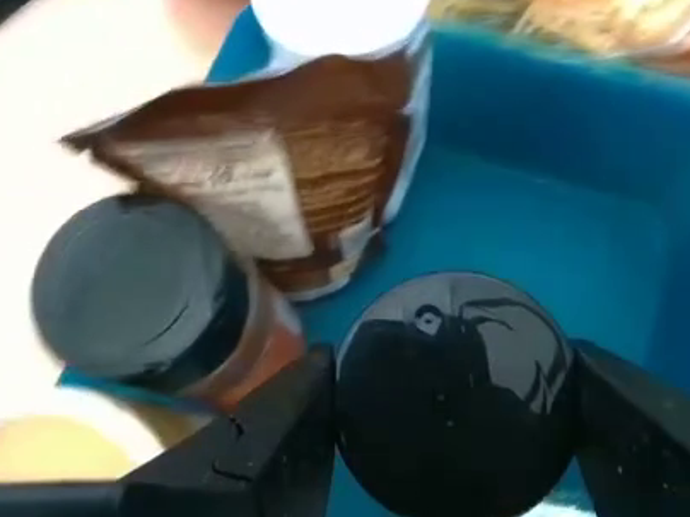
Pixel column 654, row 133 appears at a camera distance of 18.2 centimeters.
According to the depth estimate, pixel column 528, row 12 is 17.7 centimeters from the camera.
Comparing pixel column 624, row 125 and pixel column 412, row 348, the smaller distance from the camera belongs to pixel column 412, row 348.
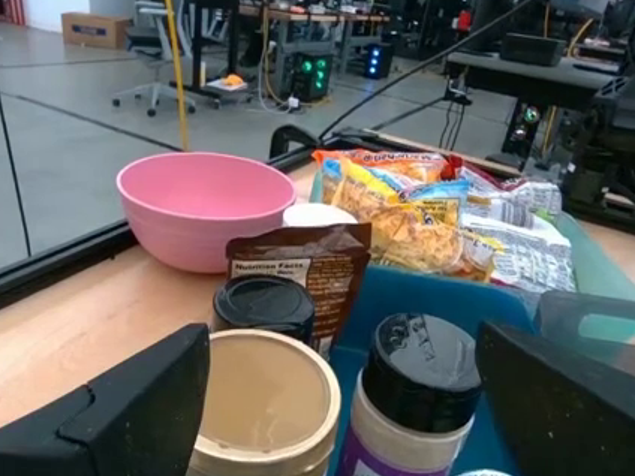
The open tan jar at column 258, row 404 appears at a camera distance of 17.1 centimeters.
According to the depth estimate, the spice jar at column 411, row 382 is 16.9 centimeters from the camera.
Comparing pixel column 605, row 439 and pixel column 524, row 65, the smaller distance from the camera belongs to pixel column 605, row 439.
